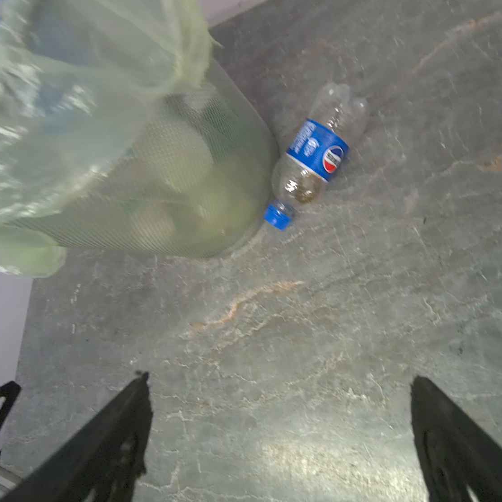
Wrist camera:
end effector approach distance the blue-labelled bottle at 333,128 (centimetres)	25.6
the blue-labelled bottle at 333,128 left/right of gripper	right
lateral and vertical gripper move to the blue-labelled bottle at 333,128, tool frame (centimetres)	5.9 to the right, 2.8 up
